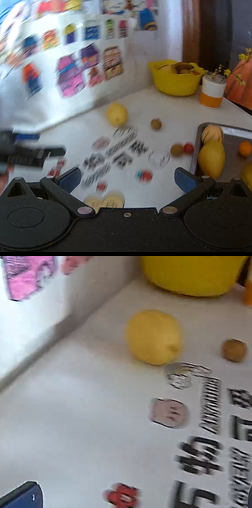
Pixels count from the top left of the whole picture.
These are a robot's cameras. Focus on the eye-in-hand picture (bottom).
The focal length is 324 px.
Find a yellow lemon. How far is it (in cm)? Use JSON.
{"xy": [152, 337], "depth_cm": 30.0}
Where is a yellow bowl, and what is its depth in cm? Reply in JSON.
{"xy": [189, 269], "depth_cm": 45.8}
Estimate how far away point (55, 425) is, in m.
0.233
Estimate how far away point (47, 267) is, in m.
0.262
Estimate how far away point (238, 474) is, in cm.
22.6
